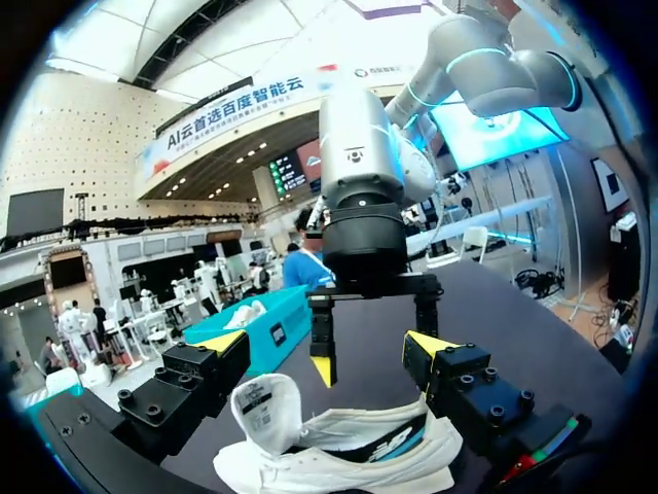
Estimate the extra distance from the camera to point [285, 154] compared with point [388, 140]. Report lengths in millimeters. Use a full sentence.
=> The camera's distance to point [285, 154] is greater than its distance to point [388, 140] by 6912 mm.
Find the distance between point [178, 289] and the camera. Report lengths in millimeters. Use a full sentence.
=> Relative to the camera, point [178, 289] sits at a depth of 4640 mm.
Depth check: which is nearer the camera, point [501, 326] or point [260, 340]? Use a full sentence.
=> Of point [260, 340] and point [501, 326], the one nearer the lens is point [501, 326].
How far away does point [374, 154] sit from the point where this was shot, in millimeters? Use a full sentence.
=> The estimated depth of point [374, 154] from the camera is 206 mm.
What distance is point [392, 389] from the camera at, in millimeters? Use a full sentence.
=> Point [392, 389] appears at a camera distance of 297 mm.
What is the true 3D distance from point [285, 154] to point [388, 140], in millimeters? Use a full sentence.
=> A straight line from point [285, 154] to point [388, 140] would be 7834 mm long.
